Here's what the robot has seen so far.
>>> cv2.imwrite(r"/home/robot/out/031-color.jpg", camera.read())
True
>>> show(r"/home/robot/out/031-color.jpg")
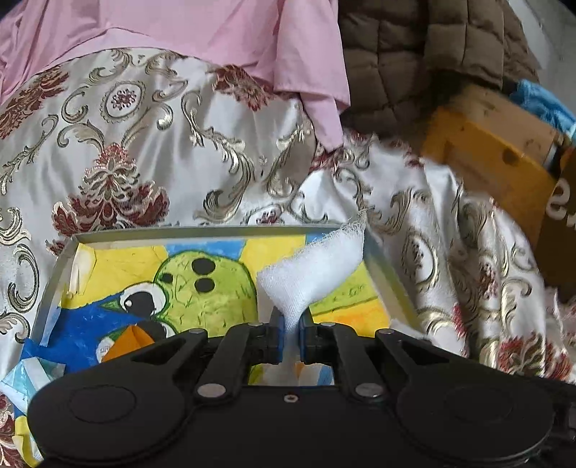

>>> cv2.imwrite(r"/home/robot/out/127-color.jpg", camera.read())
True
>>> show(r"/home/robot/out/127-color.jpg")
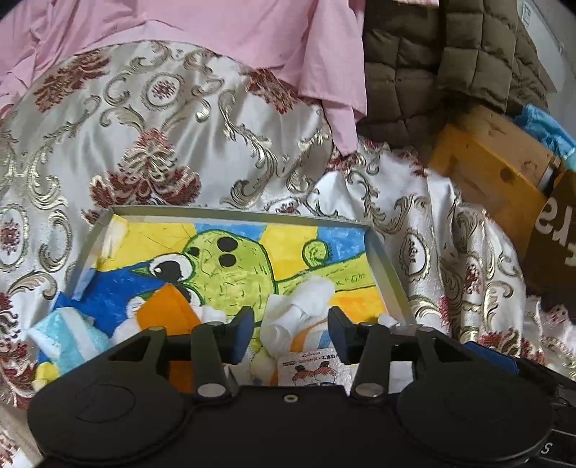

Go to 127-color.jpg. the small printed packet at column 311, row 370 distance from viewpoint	17.5 centimetres
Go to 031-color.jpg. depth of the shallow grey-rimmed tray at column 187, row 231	27.9 centimetres
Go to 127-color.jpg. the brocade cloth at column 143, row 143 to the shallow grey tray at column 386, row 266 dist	34.8 centimetres
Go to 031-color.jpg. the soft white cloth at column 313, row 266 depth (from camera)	14.4 centimetres
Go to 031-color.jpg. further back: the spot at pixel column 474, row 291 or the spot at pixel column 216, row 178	the spot at pixel column 216, row 178
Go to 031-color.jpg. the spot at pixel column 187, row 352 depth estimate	7.9 centimetres
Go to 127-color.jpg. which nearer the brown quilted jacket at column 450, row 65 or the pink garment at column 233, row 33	the brown quilted jacket
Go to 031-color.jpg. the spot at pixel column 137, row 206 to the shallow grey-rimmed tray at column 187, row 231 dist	6.9 centimetres
